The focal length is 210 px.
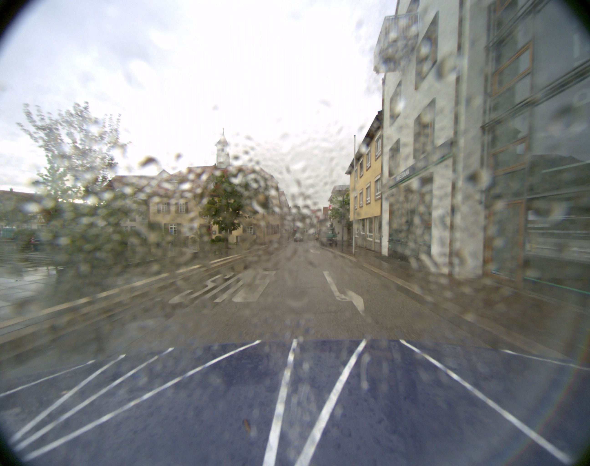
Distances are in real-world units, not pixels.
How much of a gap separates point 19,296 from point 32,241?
24.8 metres

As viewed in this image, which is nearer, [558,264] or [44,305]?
[558,264]

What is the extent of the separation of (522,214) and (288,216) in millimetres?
73878

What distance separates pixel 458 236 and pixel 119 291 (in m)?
10.1

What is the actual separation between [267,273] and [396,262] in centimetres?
697

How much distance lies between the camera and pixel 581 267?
153 inches

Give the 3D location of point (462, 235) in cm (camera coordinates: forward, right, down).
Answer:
(628, 504, -1)

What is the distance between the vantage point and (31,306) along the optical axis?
179 inches

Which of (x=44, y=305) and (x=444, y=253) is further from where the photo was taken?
(x=444, y=253)

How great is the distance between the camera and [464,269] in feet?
20.7

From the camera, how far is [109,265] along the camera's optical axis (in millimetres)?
8545

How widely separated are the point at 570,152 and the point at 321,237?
66.7 feet

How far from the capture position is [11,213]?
1099 inches

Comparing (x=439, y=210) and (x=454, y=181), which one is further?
(x=439, y=210)

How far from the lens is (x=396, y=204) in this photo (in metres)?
11.9

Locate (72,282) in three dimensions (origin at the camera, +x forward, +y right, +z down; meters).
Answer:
(6.52, -7.05, 1.49)

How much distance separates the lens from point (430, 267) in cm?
795

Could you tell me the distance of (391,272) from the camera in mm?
8223

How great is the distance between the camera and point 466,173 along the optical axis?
20.3ft

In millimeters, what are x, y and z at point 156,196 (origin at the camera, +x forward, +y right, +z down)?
(29219, -19645, -5462)

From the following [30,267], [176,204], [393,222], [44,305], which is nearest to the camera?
[44,305]

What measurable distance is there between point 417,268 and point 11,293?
13175 millimetres

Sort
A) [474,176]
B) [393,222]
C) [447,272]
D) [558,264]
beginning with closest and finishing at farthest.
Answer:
1. [558,264]
2. [474,176]
3. [447,272]
4. [393,222]
